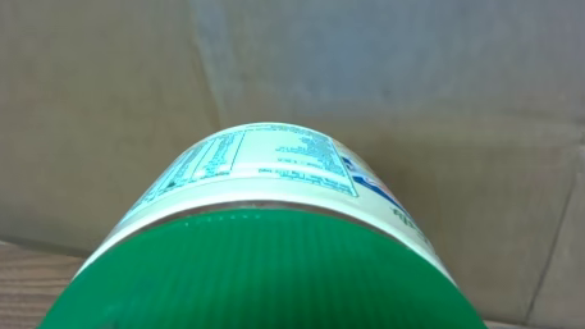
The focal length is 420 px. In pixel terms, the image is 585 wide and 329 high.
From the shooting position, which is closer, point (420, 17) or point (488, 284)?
point (420, 17)

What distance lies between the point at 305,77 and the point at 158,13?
0.064 metres

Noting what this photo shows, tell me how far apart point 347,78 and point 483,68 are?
47mm

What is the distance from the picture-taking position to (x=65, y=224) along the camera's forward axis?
0.300 meters

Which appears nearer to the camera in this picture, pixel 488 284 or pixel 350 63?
pixel 350 63

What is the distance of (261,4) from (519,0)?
0.274ft

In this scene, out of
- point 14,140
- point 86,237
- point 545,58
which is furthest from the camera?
point 86,237

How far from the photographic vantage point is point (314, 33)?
0.499 feet

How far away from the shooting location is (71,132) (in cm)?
22.8

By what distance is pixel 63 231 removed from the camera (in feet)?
1.007

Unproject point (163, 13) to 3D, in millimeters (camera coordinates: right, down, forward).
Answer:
(-52, -60, 161)

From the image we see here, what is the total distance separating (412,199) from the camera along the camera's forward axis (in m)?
0.194

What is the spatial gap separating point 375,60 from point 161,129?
11.1cm

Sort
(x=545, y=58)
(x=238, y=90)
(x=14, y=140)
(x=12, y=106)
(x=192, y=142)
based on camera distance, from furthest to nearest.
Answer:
(x=14, y=140) → (x=12, y=106) → (x=192, y=142) → (x=238, y=90) → (x=545, y=58)

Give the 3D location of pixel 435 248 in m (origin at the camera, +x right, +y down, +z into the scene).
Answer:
(0.071, 0.042, 0.211)

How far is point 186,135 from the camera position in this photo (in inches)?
7.98

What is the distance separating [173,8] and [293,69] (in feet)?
0.173

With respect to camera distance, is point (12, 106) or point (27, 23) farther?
point (12, 106)

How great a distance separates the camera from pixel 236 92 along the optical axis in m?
0.178

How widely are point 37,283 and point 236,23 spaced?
0.245 metres

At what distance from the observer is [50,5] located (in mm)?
174

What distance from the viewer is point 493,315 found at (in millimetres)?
232

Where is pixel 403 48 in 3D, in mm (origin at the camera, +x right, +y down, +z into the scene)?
(39, -41, 148)
